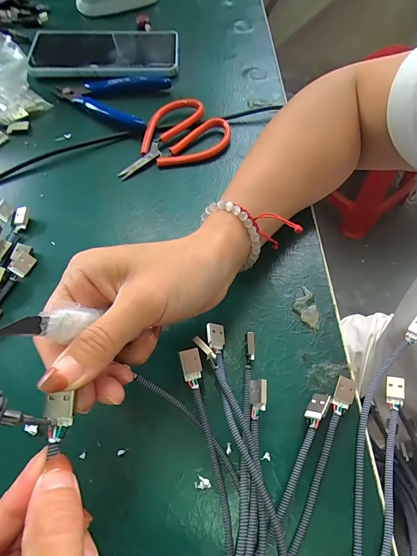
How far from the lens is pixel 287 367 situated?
0.710 ft

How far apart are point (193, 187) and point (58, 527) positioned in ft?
0.864

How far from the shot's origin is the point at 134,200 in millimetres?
298

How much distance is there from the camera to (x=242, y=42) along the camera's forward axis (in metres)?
0.427

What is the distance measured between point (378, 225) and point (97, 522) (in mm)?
1216

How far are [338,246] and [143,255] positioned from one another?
1108 millimetres

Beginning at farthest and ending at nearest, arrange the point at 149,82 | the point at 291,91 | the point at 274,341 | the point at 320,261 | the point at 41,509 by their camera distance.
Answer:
1. the point at 291,91
2. the point at 149,82
3. the point at 320,261
4. the point at 274,341
5. the point at 41,509

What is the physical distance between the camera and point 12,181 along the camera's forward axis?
0.320 metres

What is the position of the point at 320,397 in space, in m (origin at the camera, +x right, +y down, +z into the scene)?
(0.071, 0.076, 0.198)

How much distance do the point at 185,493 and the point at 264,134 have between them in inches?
9.87

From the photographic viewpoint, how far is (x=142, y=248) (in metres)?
0.174

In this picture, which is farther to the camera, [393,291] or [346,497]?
[393,291]

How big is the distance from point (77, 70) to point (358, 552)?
0.499 metres

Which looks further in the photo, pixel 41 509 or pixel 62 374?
pixel 62 374

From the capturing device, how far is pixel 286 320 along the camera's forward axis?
0.768 ft

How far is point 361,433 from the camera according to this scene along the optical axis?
19.2 cm

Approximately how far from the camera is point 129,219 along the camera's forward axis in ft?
0.941

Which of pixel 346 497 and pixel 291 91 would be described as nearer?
pixel 346 497

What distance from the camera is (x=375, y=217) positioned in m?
1.109

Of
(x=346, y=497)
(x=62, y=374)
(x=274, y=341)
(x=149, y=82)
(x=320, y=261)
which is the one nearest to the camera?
(x=62, y=374)

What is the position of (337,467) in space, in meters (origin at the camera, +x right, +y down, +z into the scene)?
(0.078, 0.115, 0.185)

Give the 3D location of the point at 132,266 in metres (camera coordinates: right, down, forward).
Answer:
(-0.038, -0.005, 0.167)

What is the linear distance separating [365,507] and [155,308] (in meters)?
0.165
